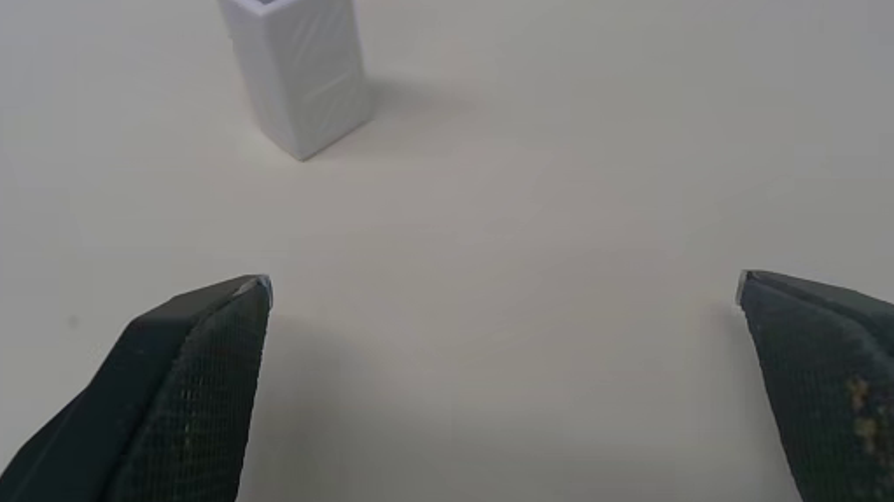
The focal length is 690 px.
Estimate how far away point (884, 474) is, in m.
0.067
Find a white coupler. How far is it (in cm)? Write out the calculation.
Position in the image: (300, 56)
Edge pixels: (241, 72), (357, 33)
Size in the image = sqrt((357 - 241)^2 + (72 - 33)^2) = 122 px
Physical size ≈ 2.4 cm
Distance from the camera = focal length * physical size / size in the image = 690 * 2.4 / 122 = 13.6 cm
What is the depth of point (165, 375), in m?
0.066
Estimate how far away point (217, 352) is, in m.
0.080
